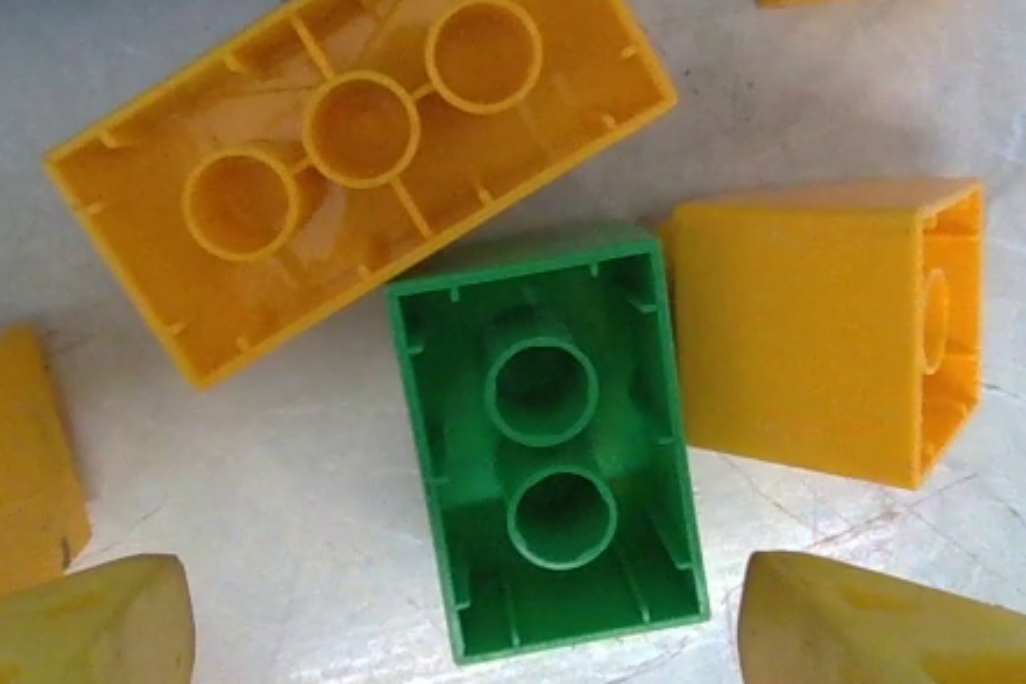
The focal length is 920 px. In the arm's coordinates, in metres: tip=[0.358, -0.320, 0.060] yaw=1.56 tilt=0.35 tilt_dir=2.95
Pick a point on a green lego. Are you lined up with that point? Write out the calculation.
Green lego: pixel (533, 340)
Going straight down, the gripper lands at: (452, 524)
Error right in the picture ≈ 0.009 m
Error up in the picture ≈ 0.024 m
Picture right, in the arm's axes = (cos(yaw), sin(yaw)) = (cos(1.56), sin(1.56)) = (0.011, 1.000)
Picture up, in the arm's axes = (-sin(yaw), cos(yaw)) = (-1.000, 0.011)
Move = error right × picture right + error up × picture up = 0.009 × (0.011, 1.000) + 0.024 × (-1.000, 0.011) = (-0.024, 0.009) m
Target = tip + move = (0.358, -0.320) + (-0.024, 0.009) = (0.334, -0.311) m
Distance to move = √((-0.024)² + 0.009²) = 0.026 m
Lined up (within 0.02 m)? 0.026 ≥ 0.02, so no
